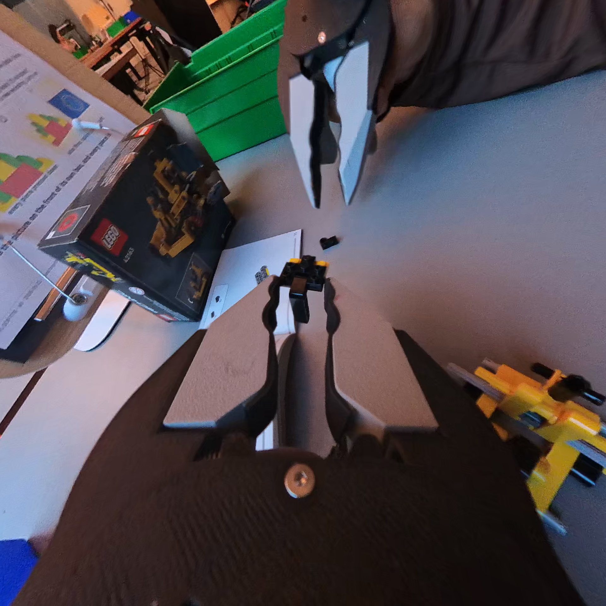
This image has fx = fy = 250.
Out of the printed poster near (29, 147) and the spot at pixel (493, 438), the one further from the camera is the printed poster near (29, 147).
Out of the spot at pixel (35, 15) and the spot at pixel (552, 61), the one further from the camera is the spot at pixel (35, 15).
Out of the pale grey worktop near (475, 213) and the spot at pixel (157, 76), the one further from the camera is the spot at pixel (157, 76).
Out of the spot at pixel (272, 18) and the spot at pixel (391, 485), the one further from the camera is the spot at pixel (272, 18).
